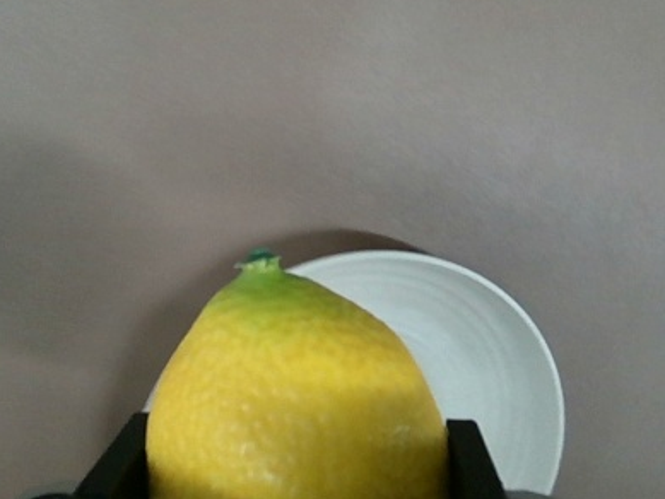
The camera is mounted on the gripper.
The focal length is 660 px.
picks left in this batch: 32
- Quick one: depth of the spot at x=260, y=275? Answer in millimetres. A rough figure will do.
- 155 mm
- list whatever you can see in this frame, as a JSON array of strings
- ["lemon", "white plate", "black gripper fingers", "plain grey-brown surface"]
- Need depth of the spot at x=570, y=64 from the camera. Answer in millimetres. A rough figure will do.
- 299 mm
- Can you measure the spot at x=26, y=9 to the lemon at x=298, y=455? Answer in millimetres. A rough figure will do.
- 204 mm
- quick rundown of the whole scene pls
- A yellow lemon with a green tip is between the two black gripper fingers at the bottom of the view. Behind it is a round white dish on a plain grey-brown surface, with soft shadows to the left.
- Compare the depth of the lemon at x=298, y=455 and the spot at x=257, y=53; which is closer to the camera?
- The lemon at x=298, y=455
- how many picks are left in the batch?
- There are 32 picks left in the batch.
